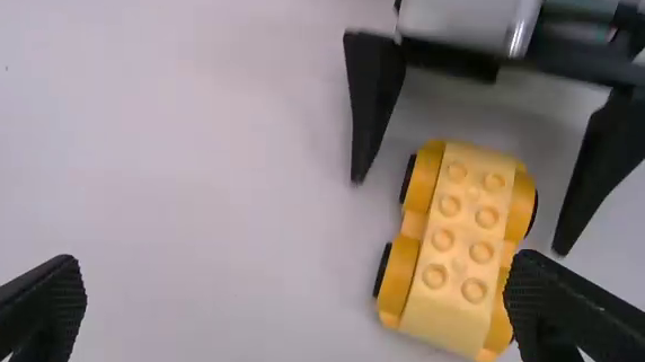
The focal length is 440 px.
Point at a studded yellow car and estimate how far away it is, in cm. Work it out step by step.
Pixel: (459, 247)
Endpoints: (436, 346), (489, 150)
Span in the image = √((489 − 436)² + (346 − 150)²) = 203 px
Physical span ≈ 8.9 cm
Distance = focal length × physical span / span in the image = 440 × 8.9 / 203 = 19.3 cm
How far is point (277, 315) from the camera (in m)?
0.219
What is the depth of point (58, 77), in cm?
30.9
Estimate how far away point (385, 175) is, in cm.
24.6
